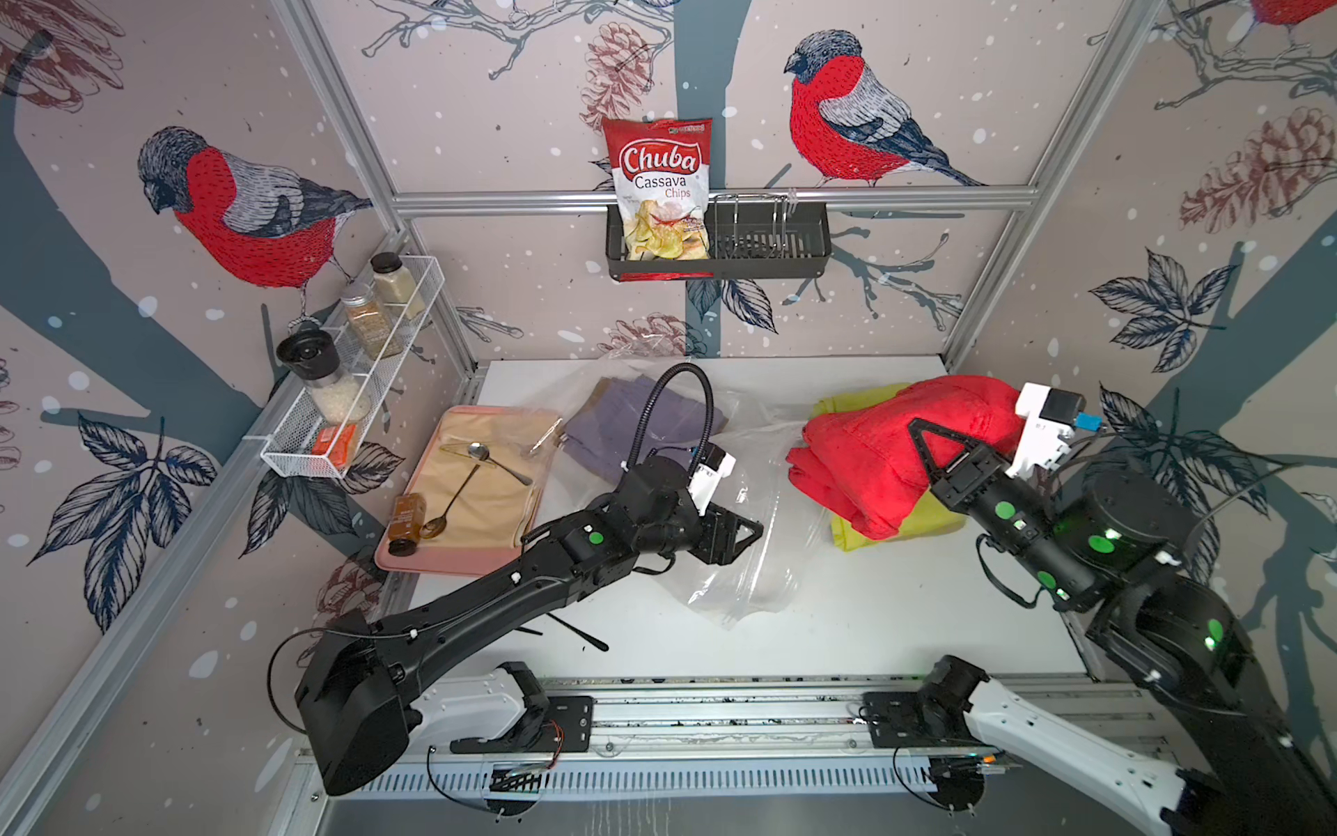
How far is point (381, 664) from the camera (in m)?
0.440
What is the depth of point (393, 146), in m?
0.888
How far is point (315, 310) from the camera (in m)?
0.793
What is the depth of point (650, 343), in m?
1.233
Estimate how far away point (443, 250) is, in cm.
105.6
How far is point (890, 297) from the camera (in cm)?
117.2
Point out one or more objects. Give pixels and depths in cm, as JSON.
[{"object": "amber sauce bottle", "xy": [409, 519], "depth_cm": 91.9}, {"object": "brown spice jar", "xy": [370, 322], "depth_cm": 75.4}, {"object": "red Chuba cassava chips bag", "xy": [661, 169], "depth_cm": 83.9}, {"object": "metal spoon", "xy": [435, 526], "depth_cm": 93.8}, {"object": "pink tray with beige mat", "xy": [478, 476], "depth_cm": 102.7}, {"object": "clear acrylic spice shelf", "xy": [314, 432], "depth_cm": 71.0}]
